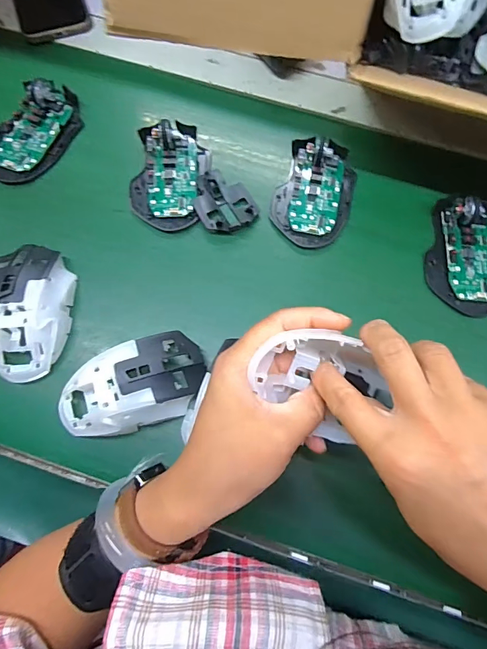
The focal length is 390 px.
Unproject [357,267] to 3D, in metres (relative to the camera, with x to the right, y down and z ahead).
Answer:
(0.107, -0.055, 0.349)

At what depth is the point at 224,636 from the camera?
194 mm

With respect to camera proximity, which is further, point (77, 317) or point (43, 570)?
point (77, 317)

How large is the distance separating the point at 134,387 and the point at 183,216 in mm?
164

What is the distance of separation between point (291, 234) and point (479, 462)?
250mm

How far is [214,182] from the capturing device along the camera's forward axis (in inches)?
14.81

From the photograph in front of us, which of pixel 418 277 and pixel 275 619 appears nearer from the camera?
pixel 275 619

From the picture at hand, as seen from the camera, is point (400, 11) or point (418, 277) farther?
point (418, 277)

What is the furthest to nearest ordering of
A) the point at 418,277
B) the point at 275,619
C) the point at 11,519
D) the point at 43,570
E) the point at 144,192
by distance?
1. the point at 144,192
2. the point at 418,277
3. the point at 11,519
4. the point at 43,570
5. the point at 275,619

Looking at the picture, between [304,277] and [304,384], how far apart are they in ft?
0.479

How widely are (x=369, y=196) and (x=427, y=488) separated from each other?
28.8 cm

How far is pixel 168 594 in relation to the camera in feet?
0.707

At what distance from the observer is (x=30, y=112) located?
1.325 feet

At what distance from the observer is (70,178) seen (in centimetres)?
39.2

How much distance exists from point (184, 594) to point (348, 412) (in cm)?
13.1

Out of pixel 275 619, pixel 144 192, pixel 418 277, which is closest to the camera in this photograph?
pixel 275 619

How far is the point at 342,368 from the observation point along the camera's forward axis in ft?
0.742

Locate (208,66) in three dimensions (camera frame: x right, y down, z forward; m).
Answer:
(-0.035, -0.288, 0.426)

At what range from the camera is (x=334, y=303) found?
1.132 ft

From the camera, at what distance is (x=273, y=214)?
14.40 inches

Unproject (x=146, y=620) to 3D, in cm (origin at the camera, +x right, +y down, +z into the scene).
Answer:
(-4.5, 14.2, 20.0)

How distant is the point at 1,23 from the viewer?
454 mm

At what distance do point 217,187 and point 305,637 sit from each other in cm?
34.3
